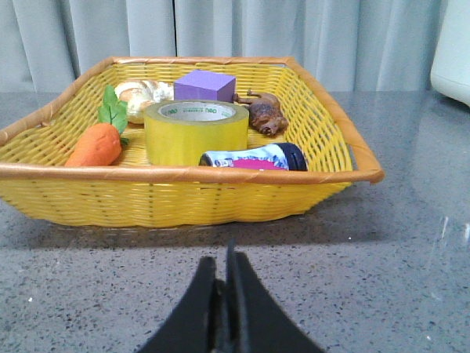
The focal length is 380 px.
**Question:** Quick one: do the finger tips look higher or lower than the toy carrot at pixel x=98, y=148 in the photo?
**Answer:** lower

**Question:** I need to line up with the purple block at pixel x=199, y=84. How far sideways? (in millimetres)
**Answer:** 27 millimetres left

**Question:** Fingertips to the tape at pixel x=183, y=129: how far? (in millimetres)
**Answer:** approx. 259 millimetres

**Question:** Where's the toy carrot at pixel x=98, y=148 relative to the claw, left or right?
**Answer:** left

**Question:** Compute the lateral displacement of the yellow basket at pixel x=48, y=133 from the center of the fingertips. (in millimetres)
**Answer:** 169 millimetres left

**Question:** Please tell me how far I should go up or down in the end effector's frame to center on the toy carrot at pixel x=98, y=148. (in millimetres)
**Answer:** 32 millimetres down

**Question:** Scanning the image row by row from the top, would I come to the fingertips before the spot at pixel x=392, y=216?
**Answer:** no

